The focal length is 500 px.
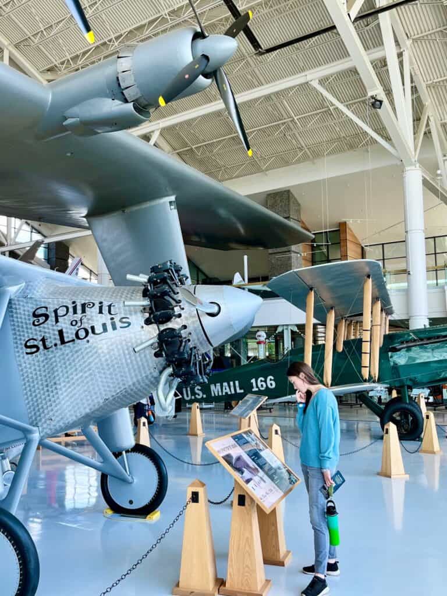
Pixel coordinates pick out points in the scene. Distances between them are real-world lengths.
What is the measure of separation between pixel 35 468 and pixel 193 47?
6.14m

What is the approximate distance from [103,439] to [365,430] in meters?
7.93

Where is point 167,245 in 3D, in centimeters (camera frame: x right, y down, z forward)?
(-76, -71, 677)

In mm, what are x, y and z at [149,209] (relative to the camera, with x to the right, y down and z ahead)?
(-1043, -1249, 7051)

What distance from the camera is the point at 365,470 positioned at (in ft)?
22.6

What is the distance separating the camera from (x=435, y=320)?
17.3 metres

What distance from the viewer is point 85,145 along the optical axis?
5.47 m

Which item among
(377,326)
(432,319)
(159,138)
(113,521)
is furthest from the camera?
(159,138)

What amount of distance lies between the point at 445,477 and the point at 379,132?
13420mm

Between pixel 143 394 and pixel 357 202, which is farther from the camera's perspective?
pixel 357 202

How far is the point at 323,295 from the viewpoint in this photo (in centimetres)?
841

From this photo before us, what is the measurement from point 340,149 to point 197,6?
277 inches

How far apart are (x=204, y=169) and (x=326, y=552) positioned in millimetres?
18356

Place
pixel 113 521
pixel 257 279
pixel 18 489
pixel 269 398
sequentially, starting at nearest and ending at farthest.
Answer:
pixel 18 489 → pixel 113 521 → pixel 269 398 → pixel 257 279

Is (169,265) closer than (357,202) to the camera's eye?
Yes

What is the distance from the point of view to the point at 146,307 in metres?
3.11

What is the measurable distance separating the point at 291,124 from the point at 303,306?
10.2 meters

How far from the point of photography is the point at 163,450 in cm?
873

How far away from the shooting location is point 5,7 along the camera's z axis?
1402cm

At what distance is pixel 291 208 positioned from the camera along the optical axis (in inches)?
757

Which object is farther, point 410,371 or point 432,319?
point 432,319

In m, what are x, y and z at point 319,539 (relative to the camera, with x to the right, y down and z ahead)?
(0.62, 1.55, 3.21)

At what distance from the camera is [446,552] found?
3869 mm
